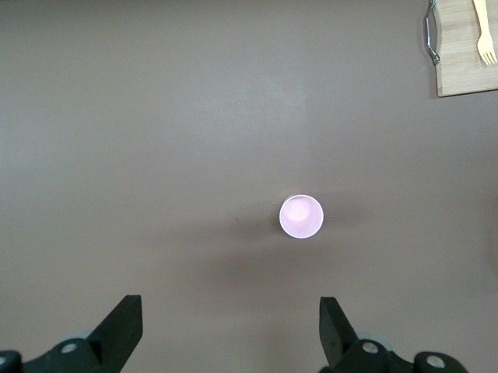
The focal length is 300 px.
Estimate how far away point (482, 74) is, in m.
0.551
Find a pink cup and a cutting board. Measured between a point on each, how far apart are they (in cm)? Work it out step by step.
Pink cup: pixel (301, 213), depth ~ 59.2 cm
Cutting board: pixel (462, 73), depth ~ 55.3 cm
Offset in the image plane ~ 39.3 cm
Depth offset = 59.2 - 55.3 = 3.9 cm
Straight-line distance = sqrt(offset in the image plane**2 + depth offset**2) = sqrt(39.3**2 + 3.9**2) = 39.5 cm
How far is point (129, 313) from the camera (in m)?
0.136
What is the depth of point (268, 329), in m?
0.636
